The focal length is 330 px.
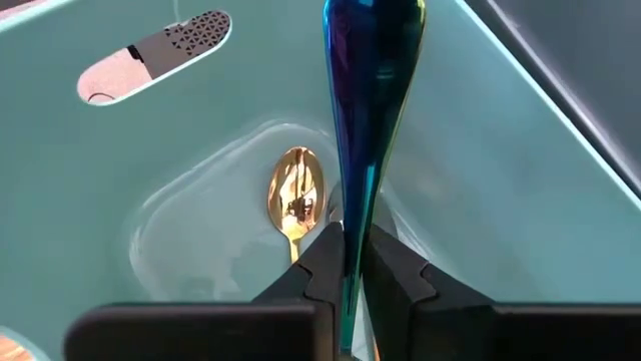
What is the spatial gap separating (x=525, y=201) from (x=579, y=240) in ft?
0.08

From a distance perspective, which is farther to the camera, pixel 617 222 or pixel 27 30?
pixel 617 222

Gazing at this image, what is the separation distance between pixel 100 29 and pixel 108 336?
9.8 cm

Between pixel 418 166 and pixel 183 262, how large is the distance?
14.3cm

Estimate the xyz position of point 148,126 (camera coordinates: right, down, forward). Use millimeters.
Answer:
(-76, -25, 141)

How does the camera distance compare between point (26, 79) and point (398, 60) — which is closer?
point (398, 60)

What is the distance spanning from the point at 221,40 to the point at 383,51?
0.09 metres

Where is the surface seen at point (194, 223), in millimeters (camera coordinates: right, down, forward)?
(-74, 23, 187)

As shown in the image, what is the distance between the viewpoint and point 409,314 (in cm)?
6.0

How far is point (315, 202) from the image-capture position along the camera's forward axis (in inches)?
7.49

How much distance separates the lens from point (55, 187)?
0.11 metres

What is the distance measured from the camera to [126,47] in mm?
112

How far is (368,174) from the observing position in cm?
7.7

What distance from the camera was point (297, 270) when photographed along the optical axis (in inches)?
2.87

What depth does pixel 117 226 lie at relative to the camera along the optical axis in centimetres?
16.1

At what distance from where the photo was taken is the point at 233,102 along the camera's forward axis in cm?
17.2

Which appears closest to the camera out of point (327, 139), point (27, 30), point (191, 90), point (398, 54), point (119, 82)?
point (398, 54)

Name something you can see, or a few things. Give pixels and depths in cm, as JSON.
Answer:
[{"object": "blue-handled purple spoon", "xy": [366, 110], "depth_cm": 6.9}, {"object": "gold spoon", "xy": [295, 201], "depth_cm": 18.7}]
